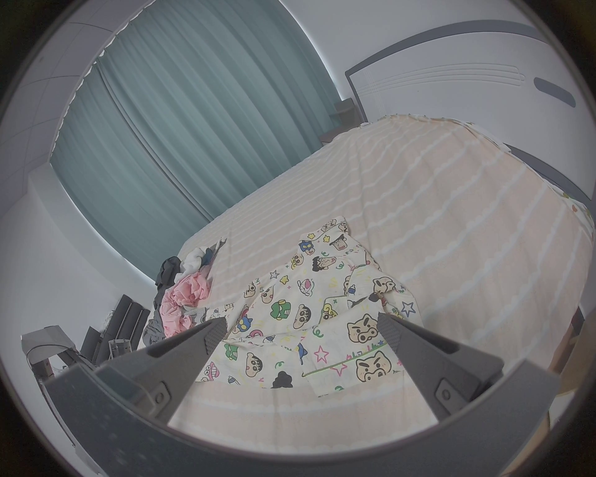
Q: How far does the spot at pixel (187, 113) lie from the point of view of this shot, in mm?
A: 1002
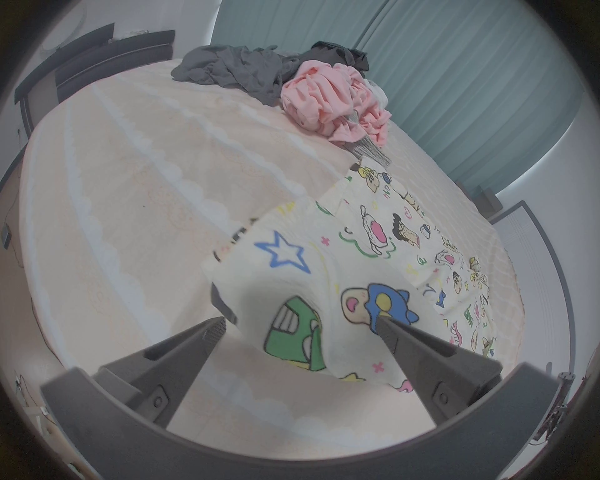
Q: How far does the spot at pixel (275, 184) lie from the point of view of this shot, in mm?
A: 151
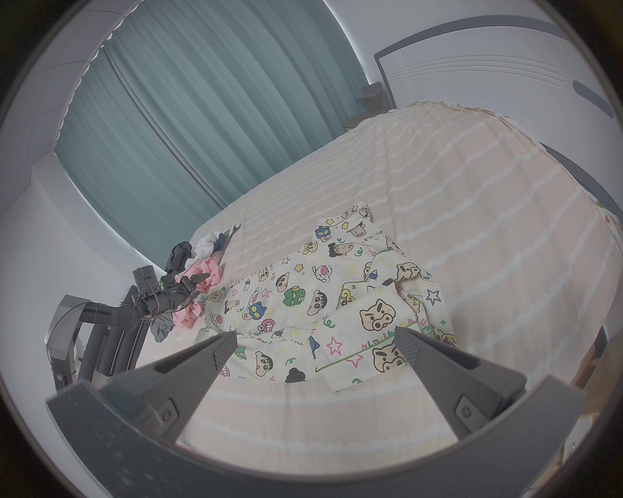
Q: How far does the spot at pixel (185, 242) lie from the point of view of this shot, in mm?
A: 654
